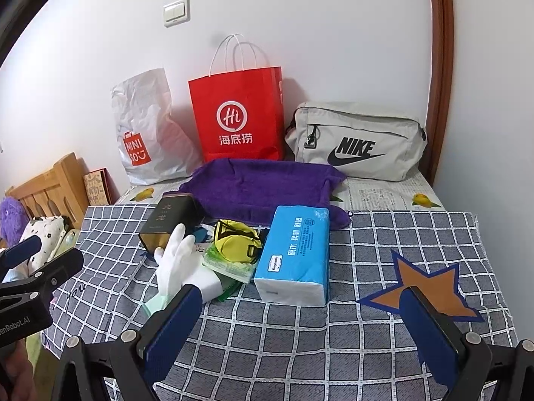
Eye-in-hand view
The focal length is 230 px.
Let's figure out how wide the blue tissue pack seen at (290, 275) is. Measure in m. 0.090 metres
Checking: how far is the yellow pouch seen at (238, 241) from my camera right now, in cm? It's roughly 32.7 centimetres from the lens.
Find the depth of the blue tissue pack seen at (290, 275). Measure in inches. Its depth is about 11.0 inches.
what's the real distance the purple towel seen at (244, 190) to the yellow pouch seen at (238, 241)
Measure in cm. Roughly 23.8 centimetres.
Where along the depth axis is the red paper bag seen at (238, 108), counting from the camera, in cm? That's 52.6 centimetres.
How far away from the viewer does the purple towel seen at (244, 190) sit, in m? That's 0.537 metres.
